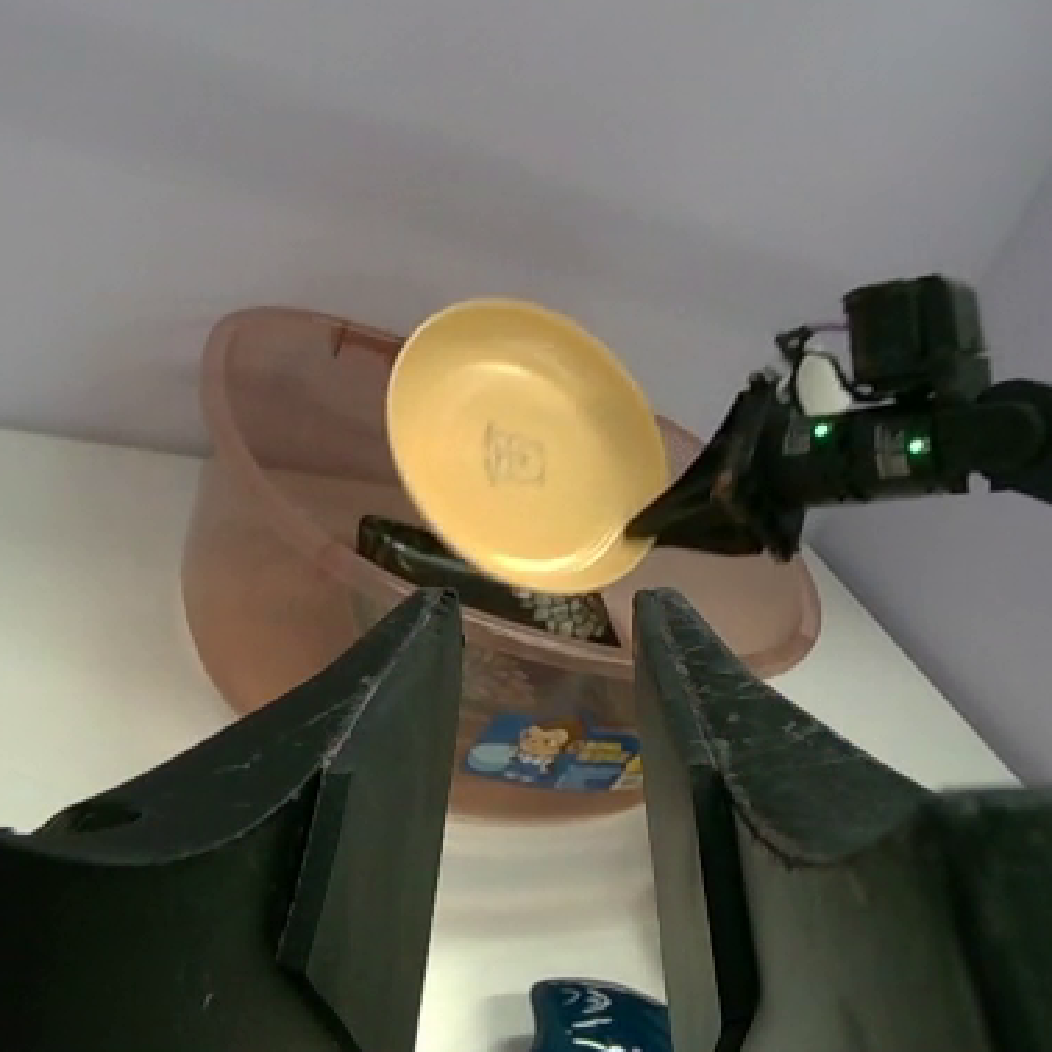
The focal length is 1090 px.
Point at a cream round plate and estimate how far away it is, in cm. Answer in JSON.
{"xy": [530, 455], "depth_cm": 68.4}
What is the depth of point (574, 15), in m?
0.75
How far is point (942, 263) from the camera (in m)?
1.04
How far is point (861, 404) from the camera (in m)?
0.65
